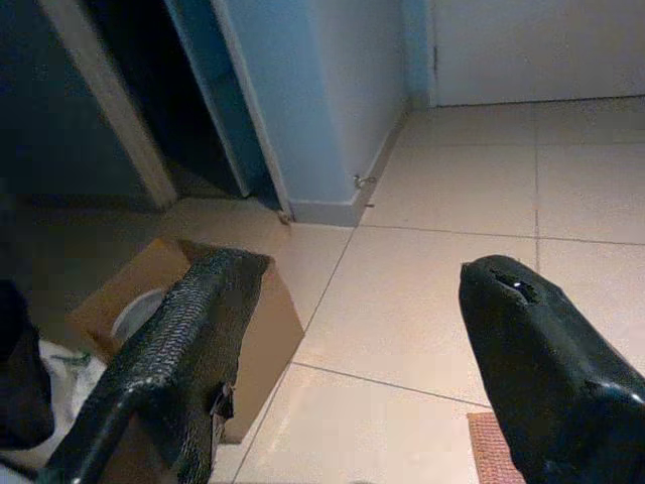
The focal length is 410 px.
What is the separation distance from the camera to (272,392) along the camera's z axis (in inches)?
37.07

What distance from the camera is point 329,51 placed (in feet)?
3.413

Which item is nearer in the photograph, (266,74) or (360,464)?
(360,464)

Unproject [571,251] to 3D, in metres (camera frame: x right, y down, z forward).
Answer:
(0.631, 0.026, 1.048)

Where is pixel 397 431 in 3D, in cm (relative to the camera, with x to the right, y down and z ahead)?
(14.4, 38.1, 82.1)

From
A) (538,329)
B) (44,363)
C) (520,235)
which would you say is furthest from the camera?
(520,235)

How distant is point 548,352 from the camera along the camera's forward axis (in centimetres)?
6.5

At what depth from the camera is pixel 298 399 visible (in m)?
0.913

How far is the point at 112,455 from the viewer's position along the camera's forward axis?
0.094 meters

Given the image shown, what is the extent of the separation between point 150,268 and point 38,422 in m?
0.500

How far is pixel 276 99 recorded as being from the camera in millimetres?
1108

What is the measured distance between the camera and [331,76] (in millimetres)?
1064

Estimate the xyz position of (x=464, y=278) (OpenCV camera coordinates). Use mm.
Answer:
(34, 9, 102)

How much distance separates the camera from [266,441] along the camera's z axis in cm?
86.4

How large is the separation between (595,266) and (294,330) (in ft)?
2.461

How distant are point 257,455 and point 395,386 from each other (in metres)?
0.322

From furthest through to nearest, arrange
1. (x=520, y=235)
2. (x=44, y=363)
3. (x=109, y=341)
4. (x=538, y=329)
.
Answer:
(x=520, y=235) > (x=109, y=341) > (x=44, y=363) > (x=538, y=329)

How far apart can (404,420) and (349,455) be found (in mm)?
130

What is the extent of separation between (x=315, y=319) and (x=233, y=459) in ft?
1.215

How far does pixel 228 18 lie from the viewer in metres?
0.993

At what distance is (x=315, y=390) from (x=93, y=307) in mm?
535

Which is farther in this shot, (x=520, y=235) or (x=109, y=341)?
(x=520, y=235)
